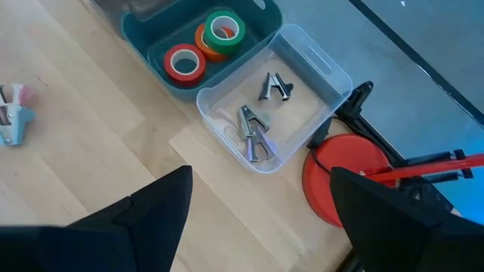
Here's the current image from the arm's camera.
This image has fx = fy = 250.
How wide does the hand have to open to take the red tape roll @ column 184, row 51?
0.067 m
The red tape roll @ column 184, row 51 is how far from the camera?
0.382 m
What's the z-distance of the teal bin from the camera?
0.380 m
